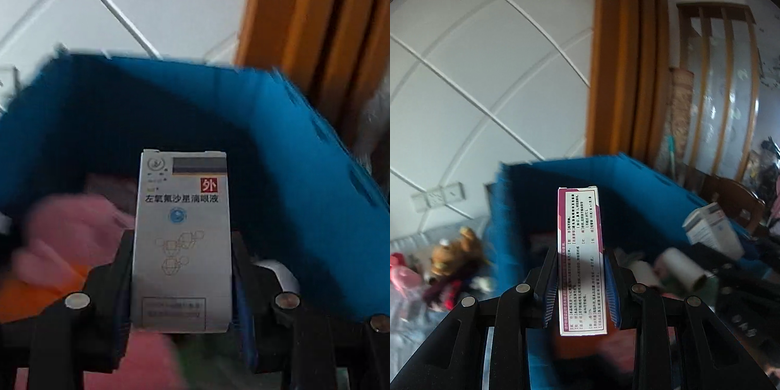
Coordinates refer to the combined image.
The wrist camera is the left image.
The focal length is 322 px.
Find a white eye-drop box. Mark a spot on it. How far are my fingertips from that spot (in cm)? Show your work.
Where the fingertips would meet: pixel (181, 247), depth ~ 12.9 cm
White eye-drop box: pixel (180, 239), depth ~ 9.9 cm
Ahead = object depth - fingertip depth = 9.9 - 12.9 = -3.0 cm
Right of the fingertips ~ -0.1 cm
Down from the fingertips ~ -1.1 cm
Total distance = sqrt(ahead**2 + right**2 + down**2) = sqrt((-3.0)**2 + (-0.1)**2 + (-1.1)**2) = 3.2 cm
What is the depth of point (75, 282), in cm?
22.4
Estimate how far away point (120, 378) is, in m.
0.149
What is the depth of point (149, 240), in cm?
10.0
